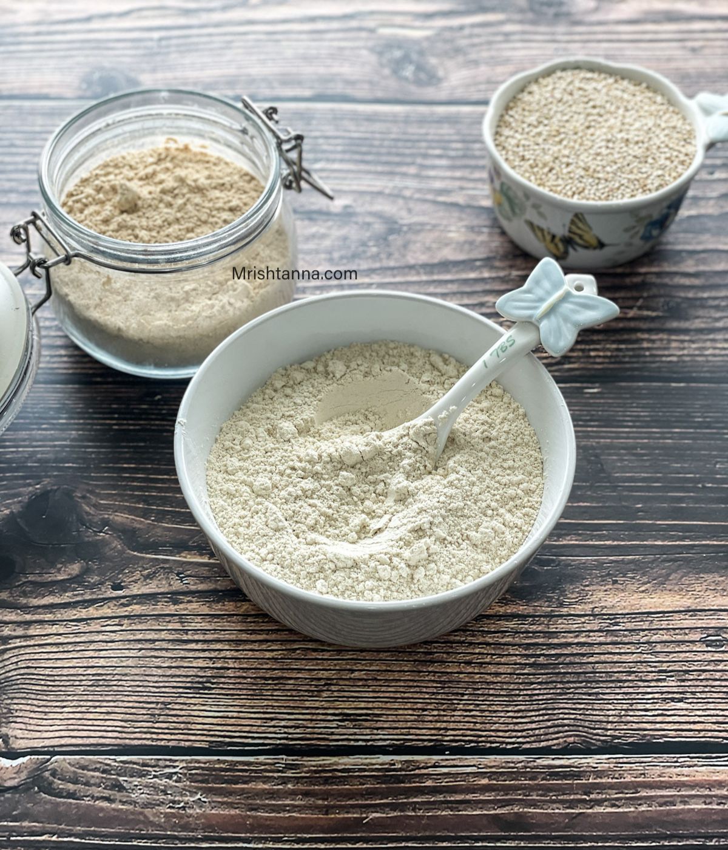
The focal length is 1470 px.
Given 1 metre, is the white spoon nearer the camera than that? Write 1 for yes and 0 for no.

1

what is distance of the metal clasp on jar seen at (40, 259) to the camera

It's 0.577 metres away.

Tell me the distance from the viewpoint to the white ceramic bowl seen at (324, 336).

Estimated at 0.588 metres.

